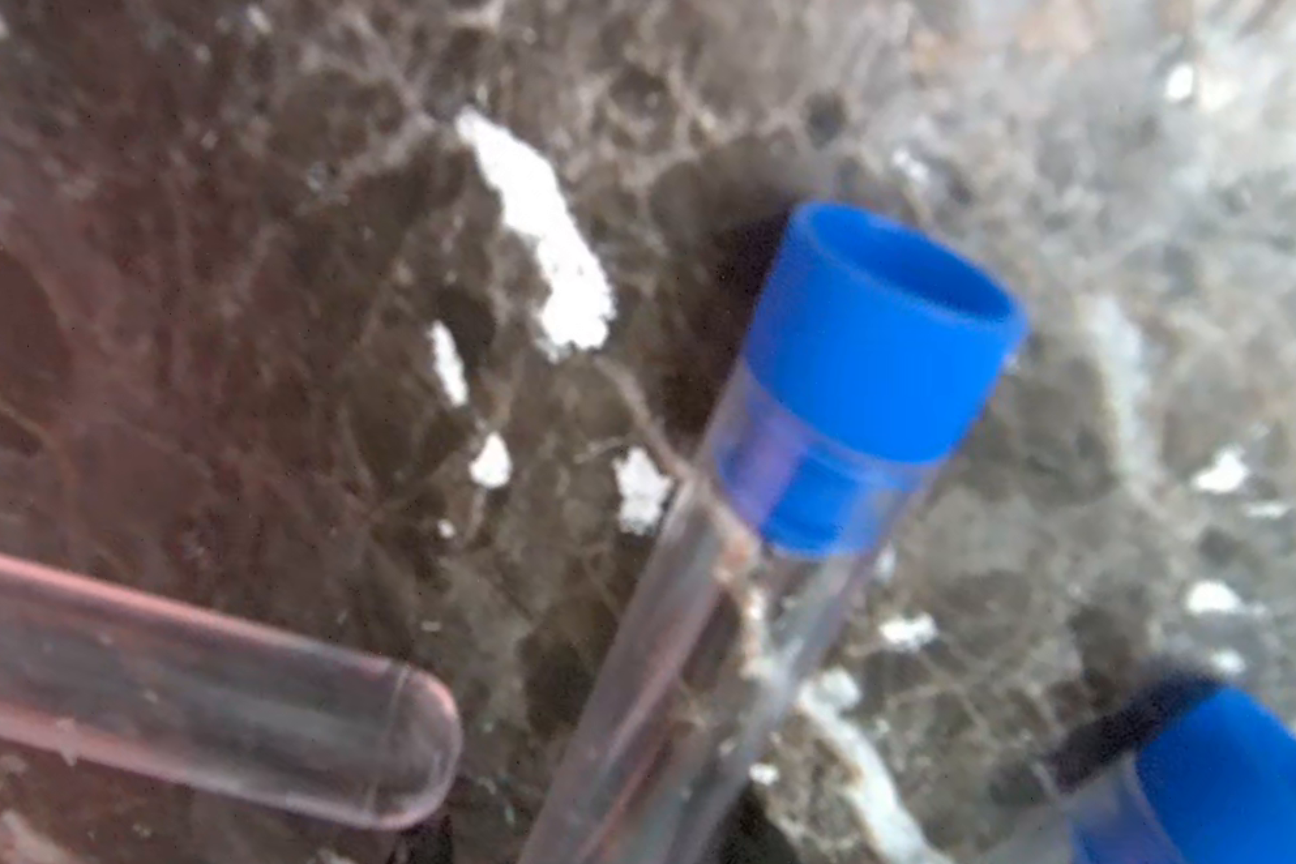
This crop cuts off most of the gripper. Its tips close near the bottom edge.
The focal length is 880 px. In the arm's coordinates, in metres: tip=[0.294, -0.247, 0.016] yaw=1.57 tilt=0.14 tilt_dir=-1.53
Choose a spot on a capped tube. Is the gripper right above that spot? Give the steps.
Capped tube: pixel (650, 687)
Spot straight below the gripper: (579, 859)
Gap right in the picture ≈ 0.007 m
Gap up in the picture ≈ 0.025 m
Picture right, in the arm's axes = (cos(yaw), sin(yaw)) = (cos(1.57), sin(1.57)) = (0.001, 1.000)
Picture up, in the arm's axes = (-sin(yaw), cos(yaw)) = (-1.000, 0.001)
Move = gap right · picture right + gap up · picture up = 0.007 · (0.001, 1.000) + 0.025 · (-1.000, 0.001) = (-0.025, 0.007) m
New position = tip + move = (0.294, -0.247) + (-0.025, 0.007) = (0.269, -0.240) m
Distance to move = √((-0.025)² + 0.007²) = 0.026 m
Lined up (within 0.02 m)? 0.026 ≥ 0.02, so no
